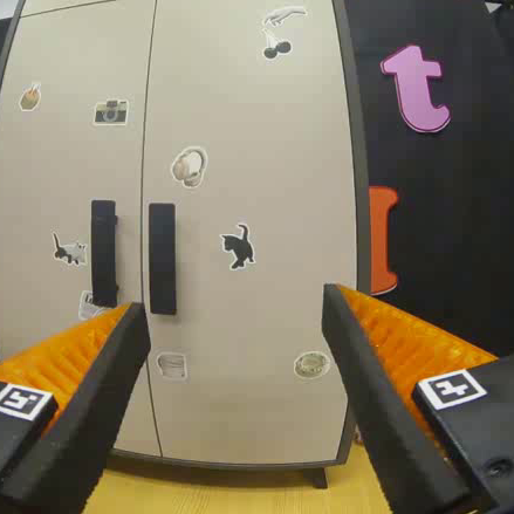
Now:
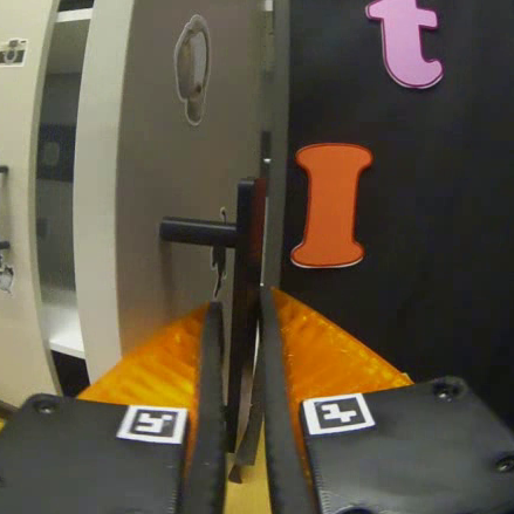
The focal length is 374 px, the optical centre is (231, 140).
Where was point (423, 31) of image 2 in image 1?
[430, 80]
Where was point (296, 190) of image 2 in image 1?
hidden
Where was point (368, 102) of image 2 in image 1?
[390, 148]
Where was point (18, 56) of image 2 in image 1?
[119, 116]
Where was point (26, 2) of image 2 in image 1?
[118, 65]
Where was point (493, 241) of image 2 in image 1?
[509, 258]
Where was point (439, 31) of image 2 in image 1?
[443, 79]
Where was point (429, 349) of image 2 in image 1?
hidden
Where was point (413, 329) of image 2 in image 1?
hidden
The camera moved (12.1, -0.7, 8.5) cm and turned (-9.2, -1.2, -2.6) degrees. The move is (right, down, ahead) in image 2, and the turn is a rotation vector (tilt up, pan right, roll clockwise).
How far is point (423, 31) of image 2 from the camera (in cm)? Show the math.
In image 1: (430, 80)
Lens distortion: too large to triangulate
Depth by eye ≈ 82.9 cm
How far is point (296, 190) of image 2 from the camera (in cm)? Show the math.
In image 1: hidden, so can't triangulate
Depth by eye ≈ 83.8 cm
